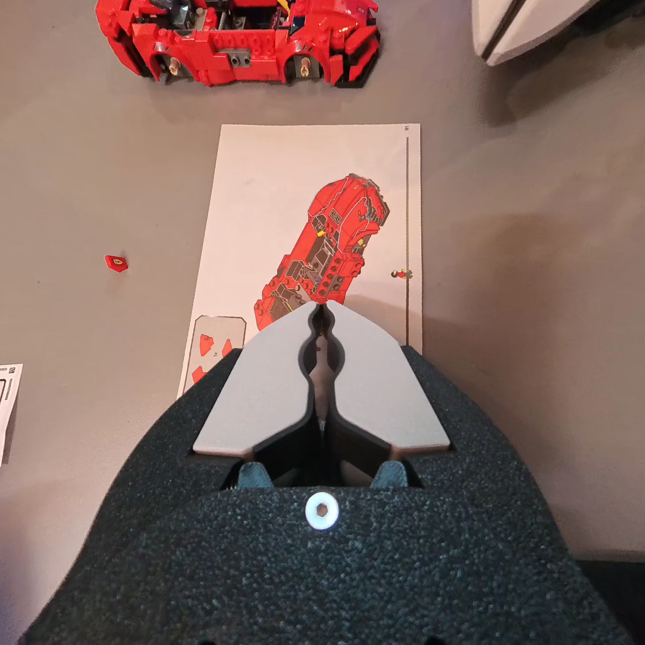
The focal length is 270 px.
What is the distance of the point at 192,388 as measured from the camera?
81 mm

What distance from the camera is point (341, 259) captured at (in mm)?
153

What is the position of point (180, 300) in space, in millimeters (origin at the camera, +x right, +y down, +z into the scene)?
(-81, -13, 154)

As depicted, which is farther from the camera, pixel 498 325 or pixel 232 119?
pixel 232 119

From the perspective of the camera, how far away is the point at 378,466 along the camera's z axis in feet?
0.22

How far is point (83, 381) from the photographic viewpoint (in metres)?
0.15

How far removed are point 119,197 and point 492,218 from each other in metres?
0.23

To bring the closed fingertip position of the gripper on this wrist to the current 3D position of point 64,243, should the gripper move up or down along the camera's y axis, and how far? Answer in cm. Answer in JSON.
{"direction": "up", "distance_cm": 4.1}

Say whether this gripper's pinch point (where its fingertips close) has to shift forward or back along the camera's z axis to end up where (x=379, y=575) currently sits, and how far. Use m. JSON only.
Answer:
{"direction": "back", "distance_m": 0.102}

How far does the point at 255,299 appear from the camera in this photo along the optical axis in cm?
15.1

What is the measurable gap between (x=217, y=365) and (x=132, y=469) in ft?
0.12

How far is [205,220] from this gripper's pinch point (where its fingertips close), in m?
0.09

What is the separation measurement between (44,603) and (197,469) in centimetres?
15.5

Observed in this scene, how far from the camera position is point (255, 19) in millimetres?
195

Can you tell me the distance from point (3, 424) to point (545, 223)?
313 mm

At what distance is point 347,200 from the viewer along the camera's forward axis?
16.0 cm

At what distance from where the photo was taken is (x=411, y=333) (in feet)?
0.46

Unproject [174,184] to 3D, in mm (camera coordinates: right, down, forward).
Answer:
(-94, -88, 172)

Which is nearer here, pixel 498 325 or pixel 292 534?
pixel 292 534

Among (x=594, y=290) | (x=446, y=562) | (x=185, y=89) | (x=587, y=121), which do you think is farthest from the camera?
(x=185, y=89)

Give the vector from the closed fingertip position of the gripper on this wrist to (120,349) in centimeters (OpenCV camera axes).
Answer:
(-11.2, 2.4, 0.6)

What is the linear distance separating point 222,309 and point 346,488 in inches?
4.80

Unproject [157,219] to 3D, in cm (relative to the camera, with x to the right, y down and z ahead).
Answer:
(-10.2, -6.3, 16.7)

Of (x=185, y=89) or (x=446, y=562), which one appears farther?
(x=185, y=89)

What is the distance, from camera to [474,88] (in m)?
0.17

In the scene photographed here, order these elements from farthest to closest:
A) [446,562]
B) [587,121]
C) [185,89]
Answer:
[185,89] > [587,121] > [446,562]

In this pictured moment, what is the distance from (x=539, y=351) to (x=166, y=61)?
28.8 centimetres
